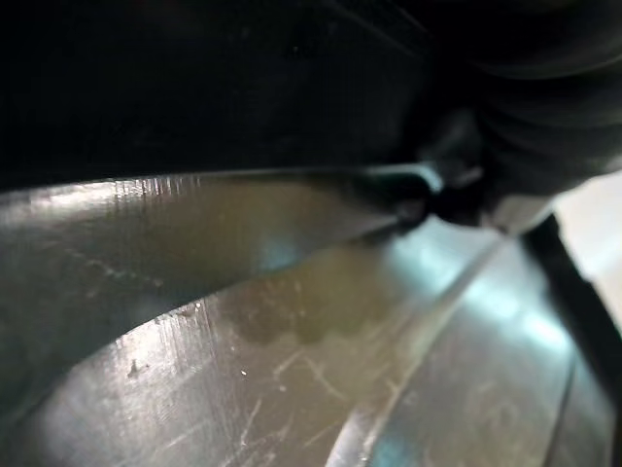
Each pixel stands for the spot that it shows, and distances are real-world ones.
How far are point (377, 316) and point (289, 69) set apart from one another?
0.218ft

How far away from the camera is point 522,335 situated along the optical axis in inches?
5.06

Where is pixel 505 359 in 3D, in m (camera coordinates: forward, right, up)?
(0.117, 0.073, -0.046)

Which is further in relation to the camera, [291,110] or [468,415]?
[468,415]

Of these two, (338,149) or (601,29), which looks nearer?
(601,29)

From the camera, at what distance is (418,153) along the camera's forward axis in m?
0.092

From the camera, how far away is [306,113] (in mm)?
69

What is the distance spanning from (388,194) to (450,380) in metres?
0.065

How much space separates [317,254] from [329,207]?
0.043 ft

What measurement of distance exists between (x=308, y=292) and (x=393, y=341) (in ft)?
0.110

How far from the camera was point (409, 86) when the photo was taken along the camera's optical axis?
0.243ft

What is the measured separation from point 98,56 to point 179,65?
0.039 feet

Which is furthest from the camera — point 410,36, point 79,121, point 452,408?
point 452,408

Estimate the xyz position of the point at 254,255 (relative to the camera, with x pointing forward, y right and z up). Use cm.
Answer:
(6.4, -1.4, -0.3)

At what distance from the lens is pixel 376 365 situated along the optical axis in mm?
82

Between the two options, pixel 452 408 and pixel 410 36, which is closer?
pixel 410 36

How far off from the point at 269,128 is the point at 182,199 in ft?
0.082

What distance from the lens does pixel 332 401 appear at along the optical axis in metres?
0.070

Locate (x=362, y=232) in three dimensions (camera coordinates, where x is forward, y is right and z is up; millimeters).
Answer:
(86, 13, 3)

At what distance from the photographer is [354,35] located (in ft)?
0.211

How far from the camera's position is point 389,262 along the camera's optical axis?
0.091 meters

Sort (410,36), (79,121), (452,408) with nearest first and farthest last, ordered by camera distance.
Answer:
1. (79,121)
2. (410,36)
3. (452,408)

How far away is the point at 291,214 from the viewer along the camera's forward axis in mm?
72
